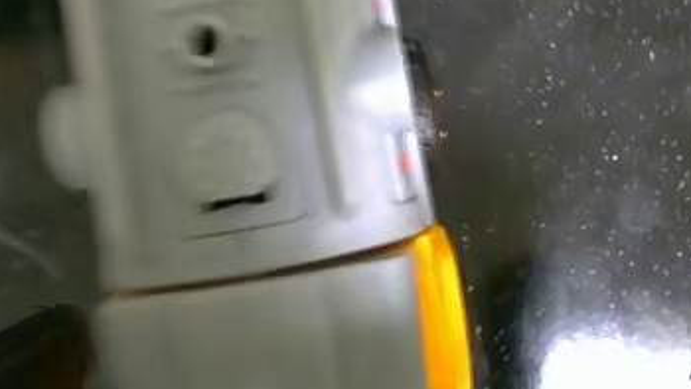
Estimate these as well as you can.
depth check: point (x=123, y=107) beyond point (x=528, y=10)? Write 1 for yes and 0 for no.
0
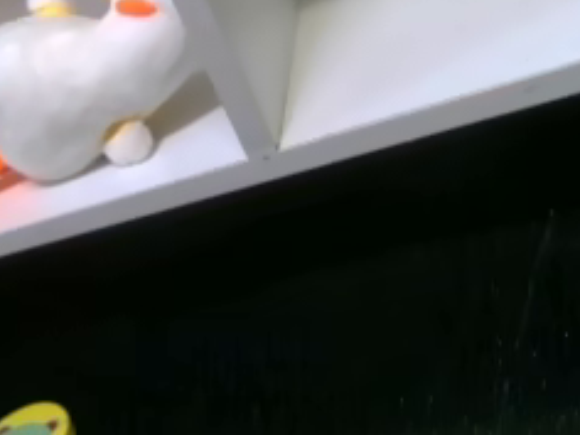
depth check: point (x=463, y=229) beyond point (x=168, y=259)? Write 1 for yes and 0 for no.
0
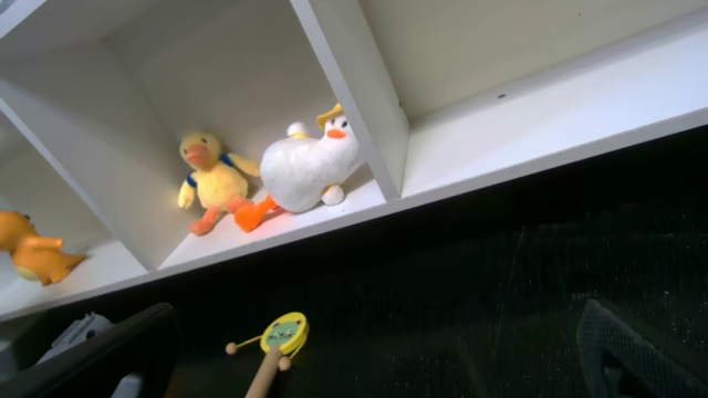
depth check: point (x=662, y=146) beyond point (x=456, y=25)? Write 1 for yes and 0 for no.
0
